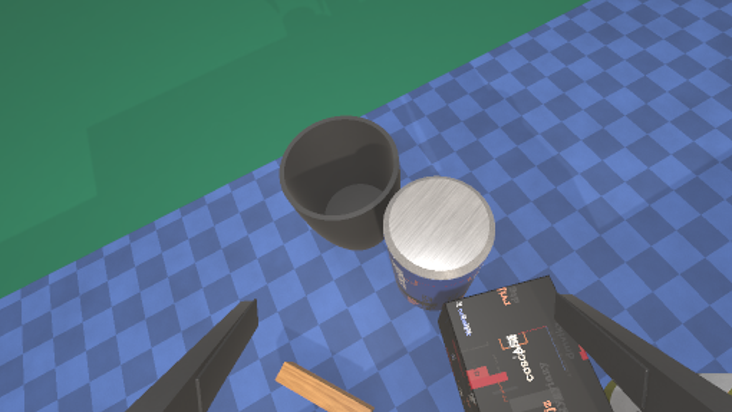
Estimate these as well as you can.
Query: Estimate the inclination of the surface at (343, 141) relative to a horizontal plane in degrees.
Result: 88 degrees
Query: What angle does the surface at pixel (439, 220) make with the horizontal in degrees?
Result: 0 degrees
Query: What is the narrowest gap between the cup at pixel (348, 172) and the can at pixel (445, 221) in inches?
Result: 0.4 inches
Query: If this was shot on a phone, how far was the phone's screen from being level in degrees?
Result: 26 degrees
